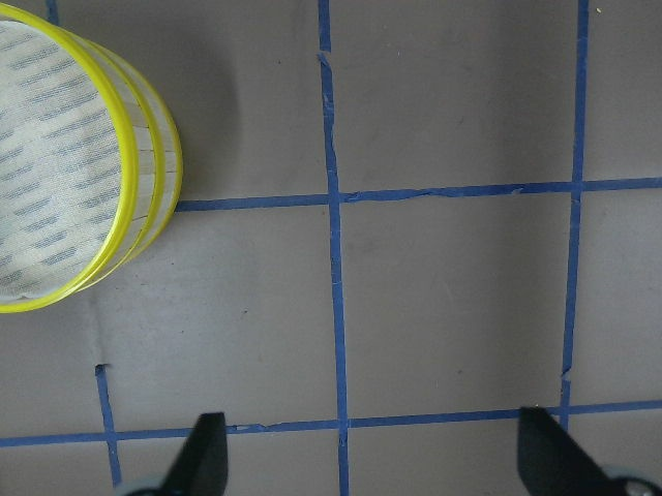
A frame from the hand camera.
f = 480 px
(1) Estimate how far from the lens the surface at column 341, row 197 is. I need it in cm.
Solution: That's 45.9 centimetres.
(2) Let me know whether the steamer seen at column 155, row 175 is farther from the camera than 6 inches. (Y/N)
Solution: Y
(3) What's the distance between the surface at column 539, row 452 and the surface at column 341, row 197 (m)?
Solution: Close to 0.348 metres.
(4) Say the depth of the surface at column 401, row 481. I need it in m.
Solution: Around 0.518 metres.
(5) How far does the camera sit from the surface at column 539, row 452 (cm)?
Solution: About 13.0 centimetres from the camera.
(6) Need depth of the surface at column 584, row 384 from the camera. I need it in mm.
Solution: Estimated at 503 millimetres.
